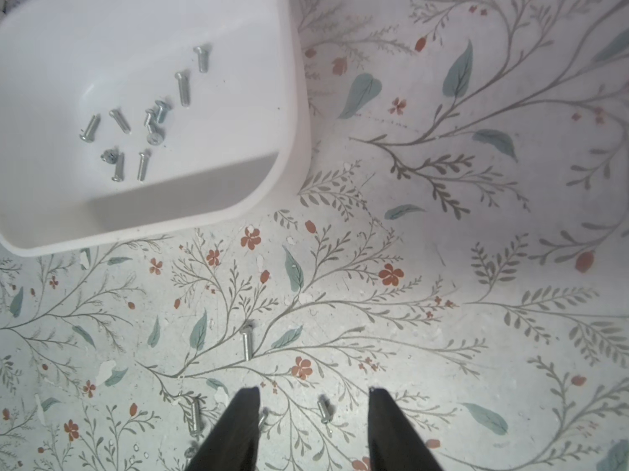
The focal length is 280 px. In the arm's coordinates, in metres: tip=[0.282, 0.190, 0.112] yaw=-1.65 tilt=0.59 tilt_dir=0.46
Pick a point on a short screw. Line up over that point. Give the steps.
Short screw: at (182, 77)
Going straight down, the gripper lands at: (361, 332)
Offset right in the image ≈ -0.141 m
Offset up in the image ≈ 0.179 m
Image right, in the arm's axes = (cos(yaw), sin(yaw)) = (cos(-1.65), sin(-1.65)) = (-0.079, -0.997)
Image up, in the arm's axes = (-sin(yaw), cos(yaw)) = (0.997, -0.079)
Move = offset right × image right + offset up × image up = -0.141 × (-0.079, -0.997) + 0.179 × (0.997, -0.079) = (0.190, 0.126) m
Target = tip + move = (0.282, 0.190) + (0.190, 0.126) = (0.472, 0.316) m
Distance to move = √(0.190² + 0.126²) = 0.228 m
Lined up already (within 0.02 m)? 0.228 ≥ 0.02, so no
